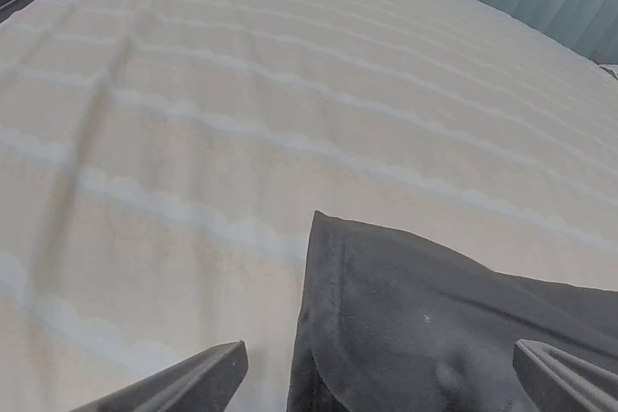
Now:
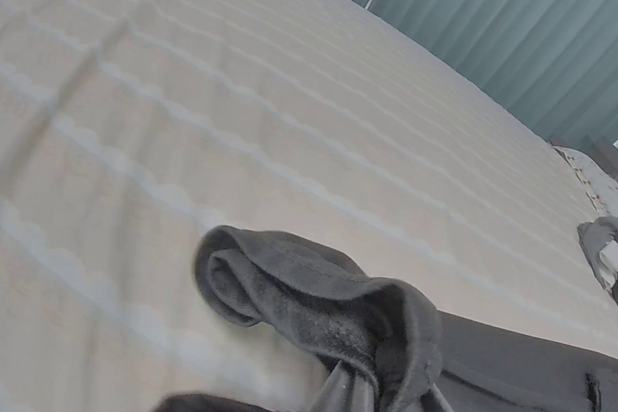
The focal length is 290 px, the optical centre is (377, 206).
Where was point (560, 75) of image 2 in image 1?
out of view
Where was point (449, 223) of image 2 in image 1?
[547, 181]
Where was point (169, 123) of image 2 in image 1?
[218, 141]
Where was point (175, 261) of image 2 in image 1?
[284, 316]
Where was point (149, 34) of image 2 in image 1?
[159, 43]
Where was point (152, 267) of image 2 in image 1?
[259, 332]
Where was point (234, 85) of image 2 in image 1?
[274, 75]
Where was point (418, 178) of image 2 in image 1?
[500, 134]
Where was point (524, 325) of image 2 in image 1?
out of view
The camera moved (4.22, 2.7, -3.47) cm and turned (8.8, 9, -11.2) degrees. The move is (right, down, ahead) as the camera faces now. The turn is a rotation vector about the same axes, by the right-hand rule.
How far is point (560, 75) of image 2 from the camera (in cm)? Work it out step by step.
In image 1: out of view, so can't triangulate
Depth by eye ~ 138.7 cm
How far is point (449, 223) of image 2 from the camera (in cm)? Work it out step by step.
In image 1: (547, 181)
Lens distortion: too large to triangulate
Depth by eye ~ 32.1 cm
